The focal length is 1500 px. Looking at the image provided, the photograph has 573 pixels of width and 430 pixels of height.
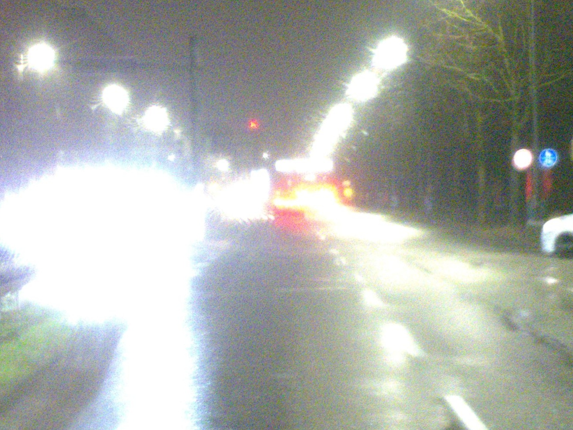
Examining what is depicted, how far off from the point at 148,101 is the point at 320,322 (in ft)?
81.5

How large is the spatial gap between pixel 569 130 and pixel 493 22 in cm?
677

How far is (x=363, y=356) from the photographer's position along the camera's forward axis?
47.1ft

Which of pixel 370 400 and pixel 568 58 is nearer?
pixel 370 400

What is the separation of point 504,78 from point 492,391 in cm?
4171

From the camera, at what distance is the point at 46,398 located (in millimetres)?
11368

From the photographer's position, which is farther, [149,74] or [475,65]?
[475,65]

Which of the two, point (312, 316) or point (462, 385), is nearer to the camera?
point (462, 385)

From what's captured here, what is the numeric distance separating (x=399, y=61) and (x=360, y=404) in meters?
56.7

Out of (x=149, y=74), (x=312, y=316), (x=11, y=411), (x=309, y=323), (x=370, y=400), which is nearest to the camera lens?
(x=11, y=411)

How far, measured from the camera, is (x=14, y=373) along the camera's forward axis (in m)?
11.5

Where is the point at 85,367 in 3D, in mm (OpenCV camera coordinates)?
(-1793, 1351, 13386)

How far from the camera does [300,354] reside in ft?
48.5

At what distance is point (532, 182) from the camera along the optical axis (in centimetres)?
5273

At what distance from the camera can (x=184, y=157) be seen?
139 ft

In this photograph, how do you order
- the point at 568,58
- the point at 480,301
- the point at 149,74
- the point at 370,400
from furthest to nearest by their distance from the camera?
the point at 568,58 → the point at 149,74 → the point at 480,301 → the point at 370,400

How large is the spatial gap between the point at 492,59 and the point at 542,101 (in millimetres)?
3969

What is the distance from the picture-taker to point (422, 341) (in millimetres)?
15517

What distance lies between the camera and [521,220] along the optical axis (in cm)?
5776

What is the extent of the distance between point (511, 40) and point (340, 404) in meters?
47.9

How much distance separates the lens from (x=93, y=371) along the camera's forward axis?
1311 centimetres

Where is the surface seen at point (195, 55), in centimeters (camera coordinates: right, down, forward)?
(-256, -444, 4212)

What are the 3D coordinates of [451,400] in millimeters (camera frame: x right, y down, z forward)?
(1267, 1418, 11518)
